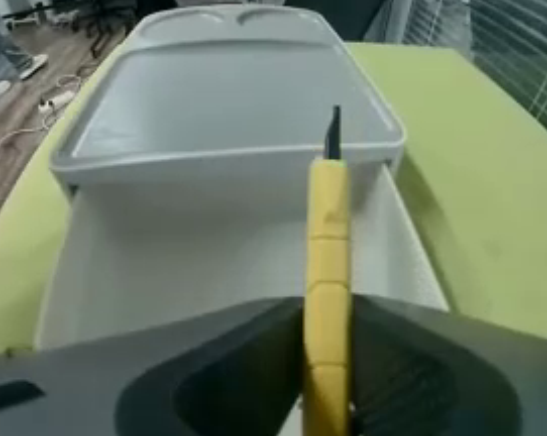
Prompt: Guess how far the lid near <223, 93> is from the lens. Roughly is fine.
Response: Looks like 0.18 metres.

Prompt: Guess how far the utility knife near <325, 219> is from the lens. Roughly is fine.
Response: Looks like 0.10 metres.

Prompt: Guess how far the point at <148, 297> is from the lens. Roughly is fine.
Response: Looks like 0.19 metres.

Prompt: Guess how far the point at <73, 170> is from the lens. Roughly is fine.
Response: Looks like 0.14 metres.

